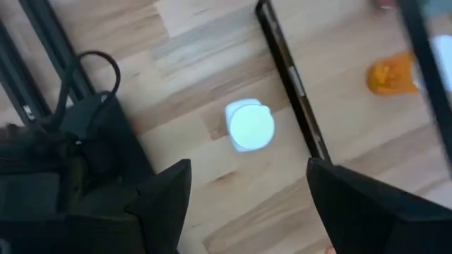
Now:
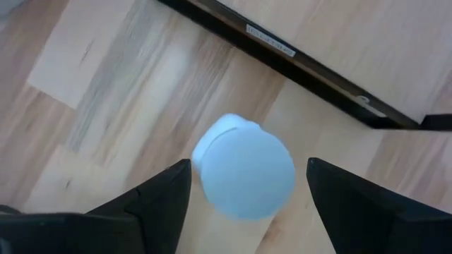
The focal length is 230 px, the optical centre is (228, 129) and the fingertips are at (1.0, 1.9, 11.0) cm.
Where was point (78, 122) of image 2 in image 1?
[167, 45]
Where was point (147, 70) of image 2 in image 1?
[222, 47]
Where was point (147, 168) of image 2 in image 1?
[186, 97]
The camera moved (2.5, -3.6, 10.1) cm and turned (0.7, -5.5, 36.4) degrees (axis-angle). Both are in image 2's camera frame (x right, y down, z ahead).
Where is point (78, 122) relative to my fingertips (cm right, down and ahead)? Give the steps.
Match in image 1: (167, 45)
Lens distortion: small
With the camera's turn undone = (167, 45) rotated by (-0.7, 5.5, -36.4) degrees = (153, 95)
Shift in x = 153 − 78 = 75 px
Pixels from centre = 153 − 228 = -75 px
Depth = (focal length × move right − pixels from centre × move ahead) ÷ shift = (230 × 2.5 − (-75) × 10.1) ÷ 75 = (575 − (-757.5)) ÷ 75 = 1332.5 ÷ 75 = 17.8 cm
Right of the camera ≈ -11.8 cm
Down from the camera ≈ -0.5 cm
From the fingertips = (right, down, depth) − fingertips = (-11.8, -0.5, 17.8) − (1.0, 1.9, 11.0) = (-12.8, -2.4, 6.8) cm
Is that point where the fingertips would close? no
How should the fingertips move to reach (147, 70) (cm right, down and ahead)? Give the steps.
Match in image 1: (222, 47)
Lens distortion: small
With the camera's turn undone = (222, 47) rotated by (-0.7, 5.5, -36.4) degrees = (196, 63)
Shift in x = 196 − 147 = 49 px
Pixels from centre = 196 − 228 = -32 px
Depth = (focal length × move right − pixels from centre × move ahead) ÷ shift = (230 × 2.5 − (-32) × 10.1) ÷ 49 = (575 − (-323.2)) ÷ 49 = 898.2 ÷ 49 = 18.3 cm
Right of the camera = (x − centre x) × depth ÷ focal length = (147 − 228) × 18.3 ÷ 230 = -6.4 cm
Down from the camera = (y − centre y) × depth ÷ focal length = (70 − 129) × 18.3 ÷ 230 = -4.7 cm
From the fingertips = (right, down, depth) − fingertips = (-6.4, -4.7, 18.3) − (1.0, 1.9, 11.0) = (-7.4, -6.6, 7.3) cm
Is that point where the fingertips would close? no
